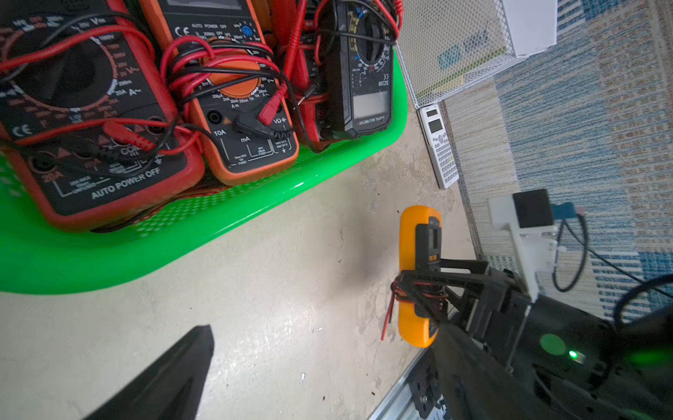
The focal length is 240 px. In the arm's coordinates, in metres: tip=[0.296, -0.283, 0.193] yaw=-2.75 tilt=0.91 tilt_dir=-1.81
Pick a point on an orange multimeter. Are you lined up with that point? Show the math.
Orange multimeter: pixel (246, 156)
Going straight down, the gripper lands at: (218, 291)
Offset right in the image: about -0.009 m, after correcting for the viewing angle (in raw pixels, the point is right of the landing spot)
Offset up in the image: about 0.101 m
Image right, in the arm's axes = (cos(yaw), sin(yaw)) = (cos(-2.75), sin(-2.75)) = (-0.924, -0.382)
Image up, in the arm's axes = (-sin(yaw), cos(yaw)) = (0.382, -0.924)
Move = offset right * image right + offset up * image up = -0.009 * (-0.924, -0.382) + 0.101 * (0.382, -0.924) = (0.047, -0.090) m
Target = tip + move = (0.296, -0.283) + (0.047, -0.090) = (0.343, -0.373) m
Length of the move = sqrt(0.047^2 + (-0.090)^2) = 0.102 m
Lined up (within 0.02 m)? 0.102 >= 0.02, so no
